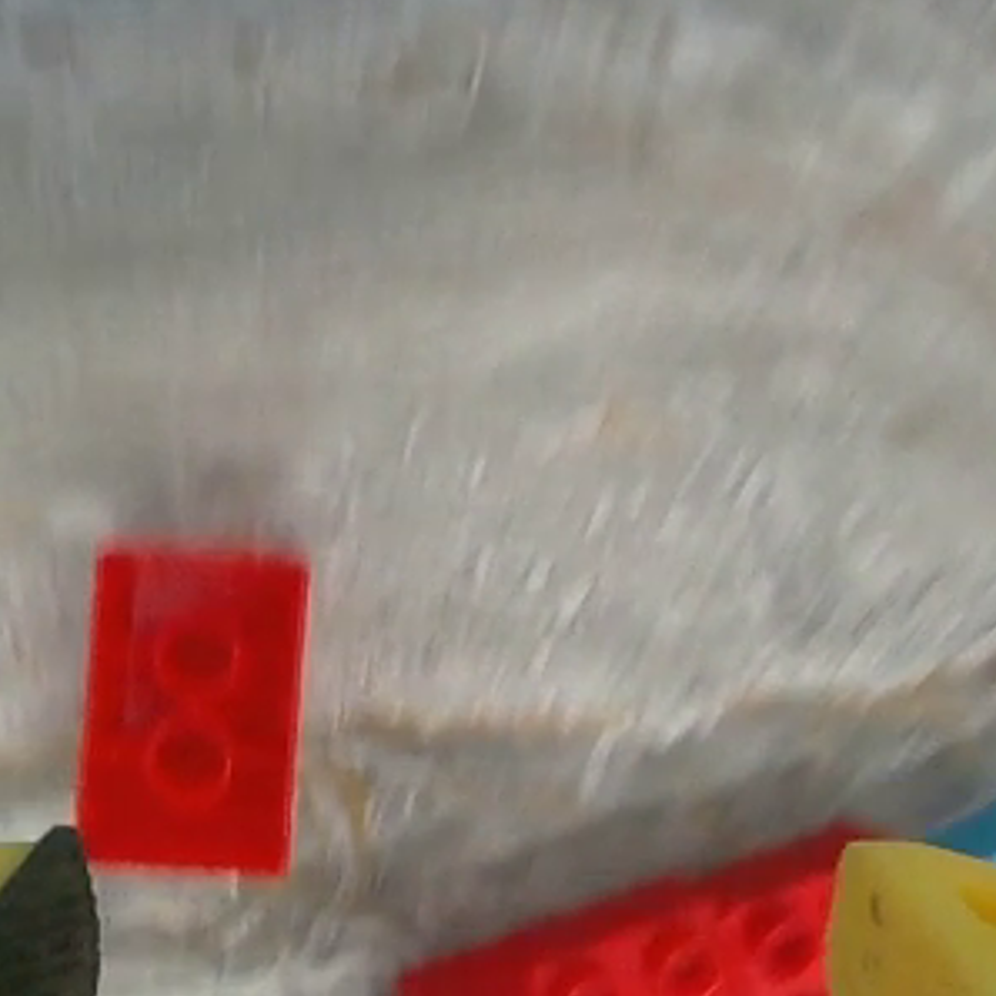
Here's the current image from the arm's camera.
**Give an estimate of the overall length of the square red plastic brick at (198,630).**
approximately 5 centimetres

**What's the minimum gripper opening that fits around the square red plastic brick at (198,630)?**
approximately 3 centimetres

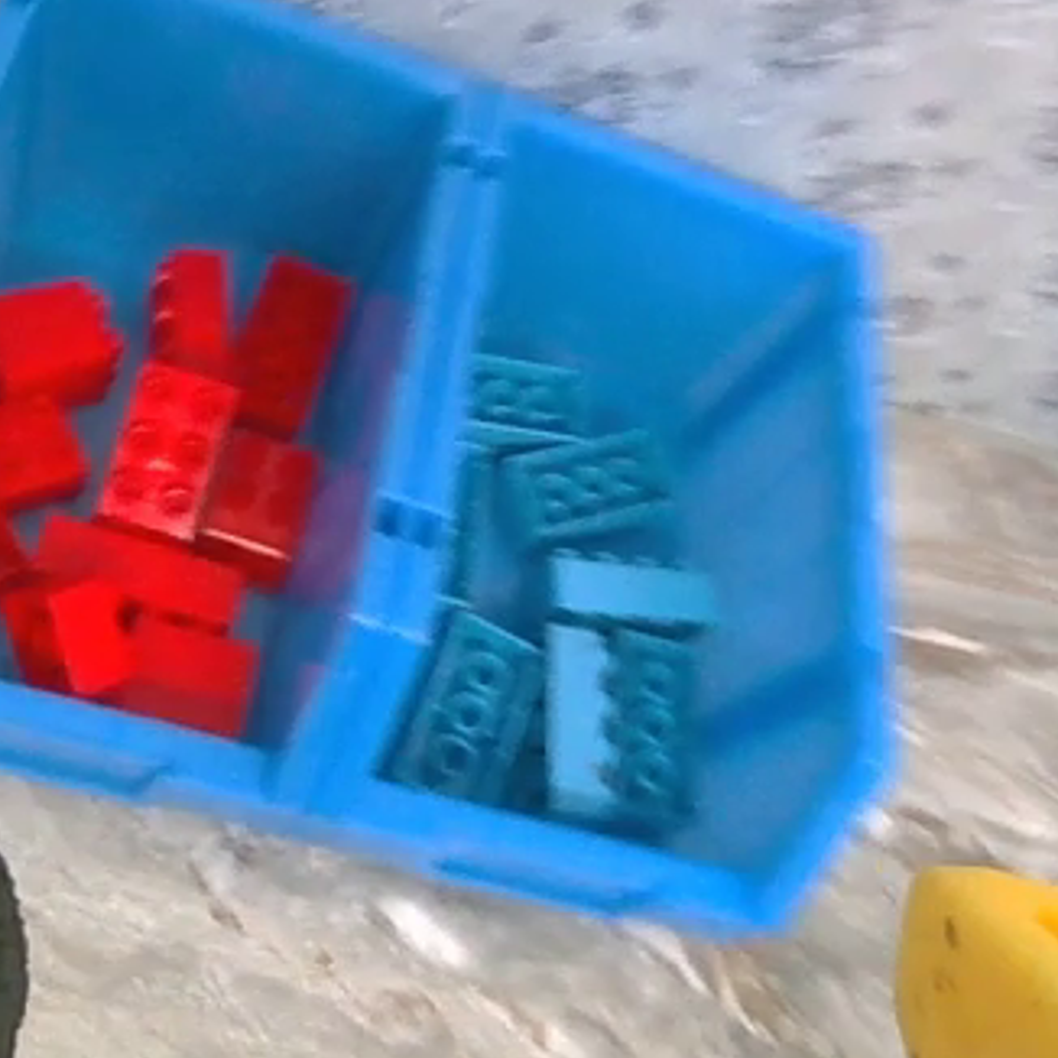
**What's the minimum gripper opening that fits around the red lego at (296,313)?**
approximately 3 centimetres

